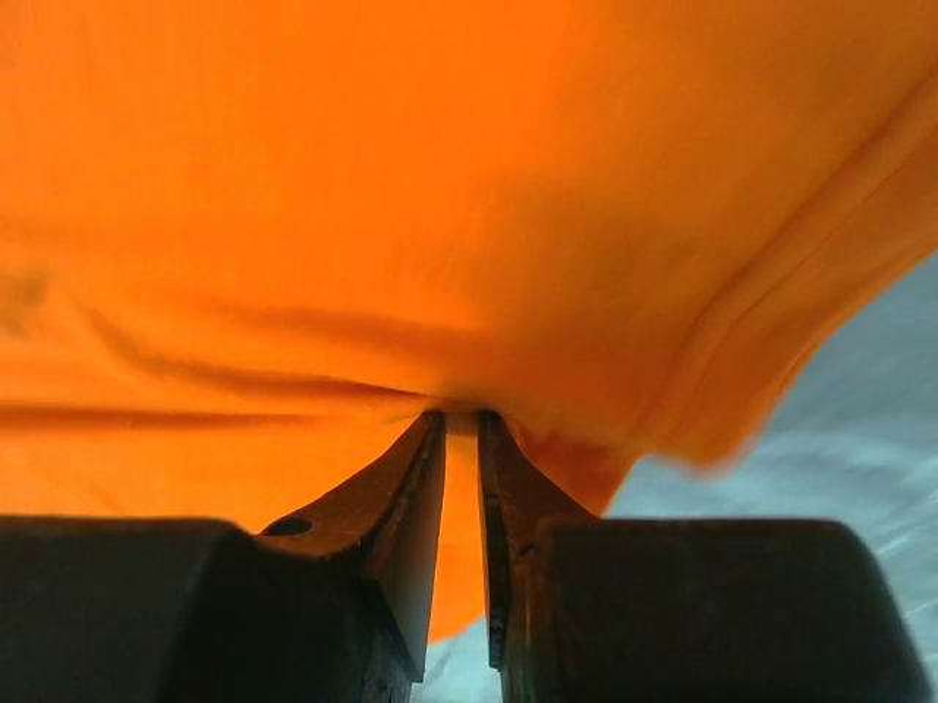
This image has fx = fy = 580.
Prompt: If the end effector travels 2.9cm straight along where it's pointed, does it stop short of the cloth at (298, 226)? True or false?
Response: false

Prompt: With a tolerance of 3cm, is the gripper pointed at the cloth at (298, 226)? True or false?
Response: false

